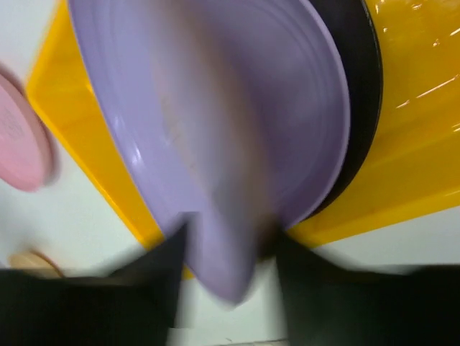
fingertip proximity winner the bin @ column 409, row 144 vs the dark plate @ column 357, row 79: dark plate
